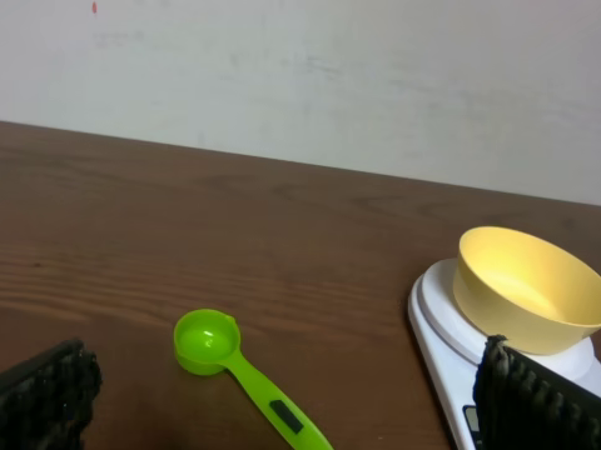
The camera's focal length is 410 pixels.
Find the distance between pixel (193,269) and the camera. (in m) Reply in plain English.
The distance between the lens and pixel (193,269) is 0.370 m.
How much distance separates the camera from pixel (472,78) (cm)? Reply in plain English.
The z-distance from the camera to pixel (472,78) is 57.3 cm.
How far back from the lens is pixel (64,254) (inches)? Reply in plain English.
Relative to the camera, pixel (64,254) sits at a depth of 13.9 in.
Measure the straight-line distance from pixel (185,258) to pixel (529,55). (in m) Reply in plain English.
In the real scene, pixel (185,258) and pixel (529,55) are separated by 0.530 m, point to point.
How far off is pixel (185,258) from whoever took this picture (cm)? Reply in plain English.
The distance from the camera to pixel (185,258) is 38.2 cm.
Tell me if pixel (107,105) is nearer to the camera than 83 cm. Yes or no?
Yes.
